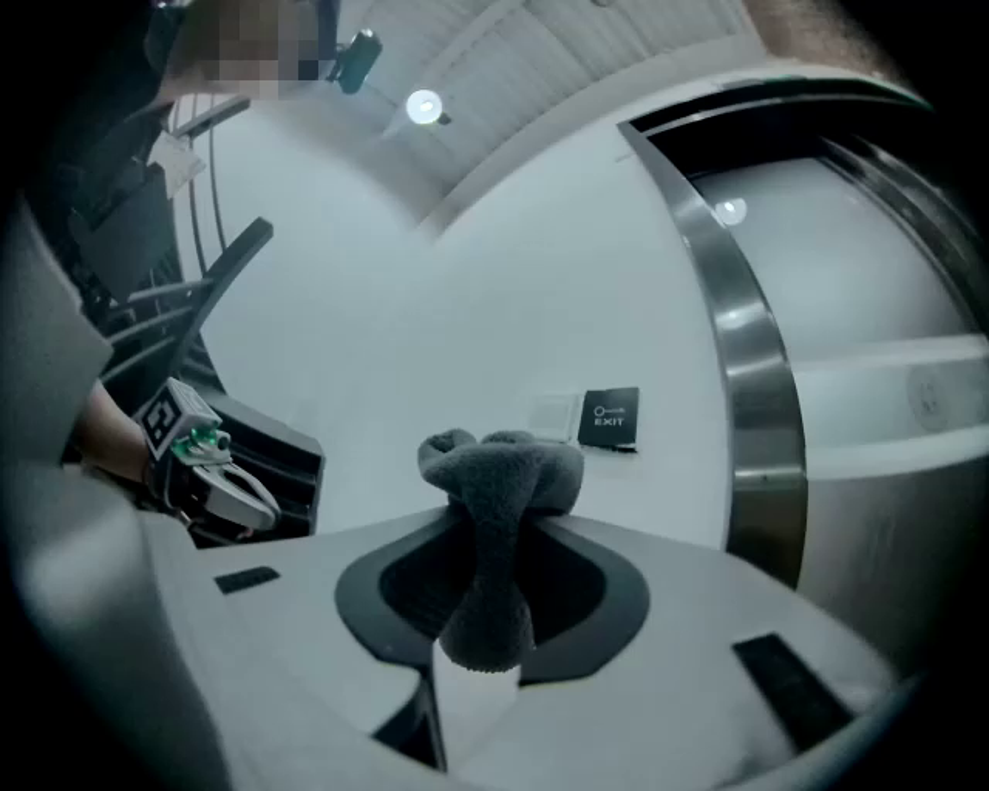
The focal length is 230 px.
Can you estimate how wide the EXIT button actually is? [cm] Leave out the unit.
7.7
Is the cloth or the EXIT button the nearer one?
cloth
